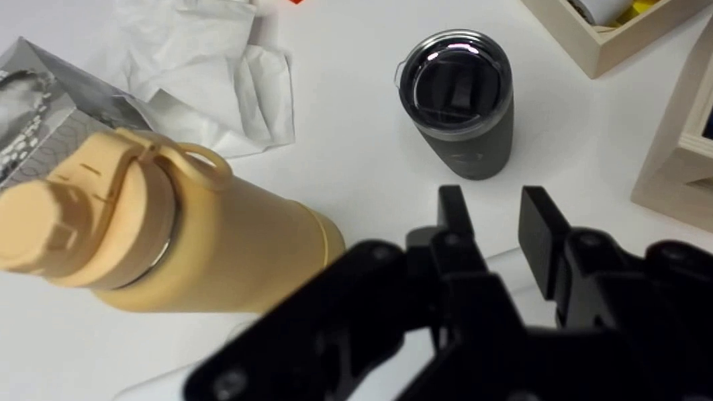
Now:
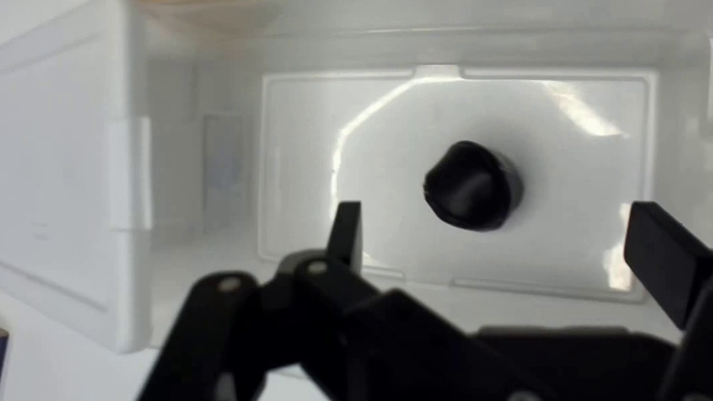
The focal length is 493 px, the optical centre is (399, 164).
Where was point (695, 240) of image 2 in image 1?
on the gripper
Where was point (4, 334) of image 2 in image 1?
out of view
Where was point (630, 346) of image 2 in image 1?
on the gripper
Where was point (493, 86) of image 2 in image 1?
hidden
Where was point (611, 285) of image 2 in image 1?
out of view
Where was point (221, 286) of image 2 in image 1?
on the gripper
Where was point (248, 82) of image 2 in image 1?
hidden
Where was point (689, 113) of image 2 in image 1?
out of view
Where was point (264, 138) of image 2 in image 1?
out of view
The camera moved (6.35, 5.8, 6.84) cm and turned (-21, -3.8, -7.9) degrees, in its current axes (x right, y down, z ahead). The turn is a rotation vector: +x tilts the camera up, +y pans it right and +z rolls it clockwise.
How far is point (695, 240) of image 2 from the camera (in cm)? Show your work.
Same point in image 1: it moves with the camera, so can't triangulate
Depth by eye ≈ 13.0 cm
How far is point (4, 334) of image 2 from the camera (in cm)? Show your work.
Same point in image 1: out of view, so can't triangulate
Depth by eye ≈ 46.7 cm
